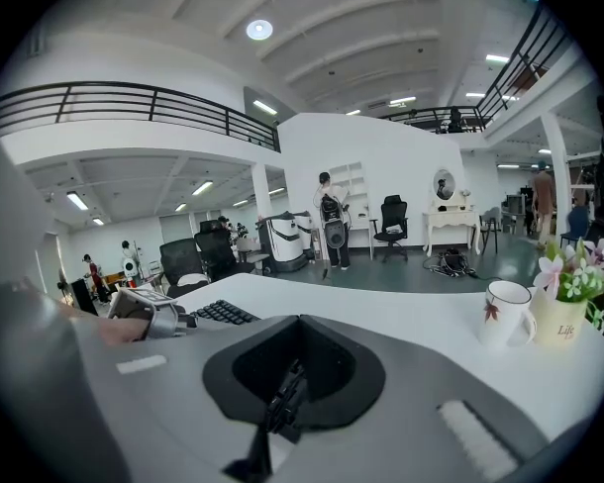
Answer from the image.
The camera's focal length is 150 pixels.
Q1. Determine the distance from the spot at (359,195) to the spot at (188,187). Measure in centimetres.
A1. Looks like 439.2 centimetres.

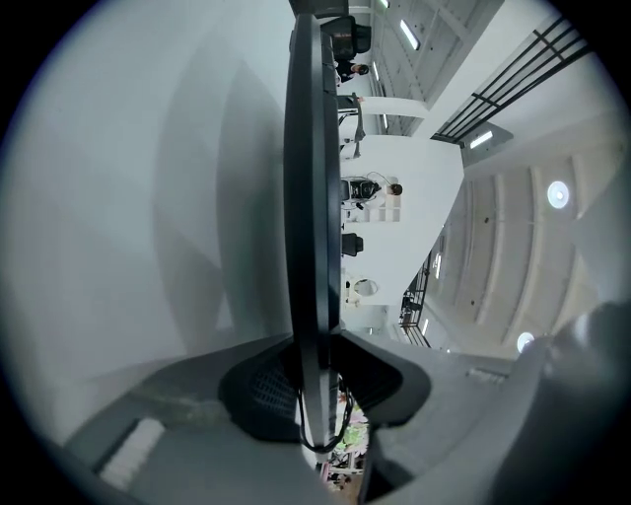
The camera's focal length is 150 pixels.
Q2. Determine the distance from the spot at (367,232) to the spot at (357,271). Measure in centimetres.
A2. Looks like 90.2 centimetres.

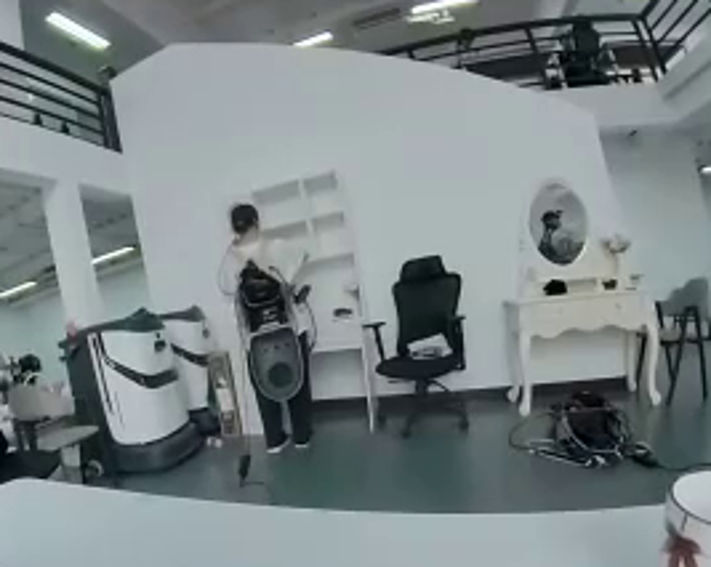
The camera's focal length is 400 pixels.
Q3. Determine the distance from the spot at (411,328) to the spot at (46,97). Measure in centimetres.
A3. Looks like 352.0 centimetres.

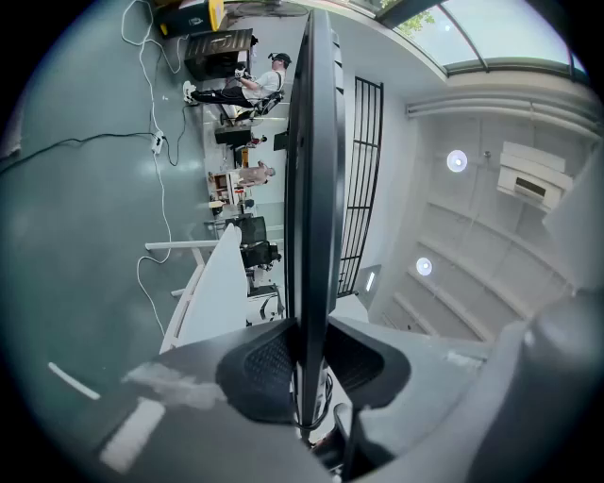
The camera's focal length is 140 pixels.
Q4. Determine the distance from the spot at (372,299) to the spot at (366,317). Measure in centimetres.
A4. Looks like 183.2 centimetres.

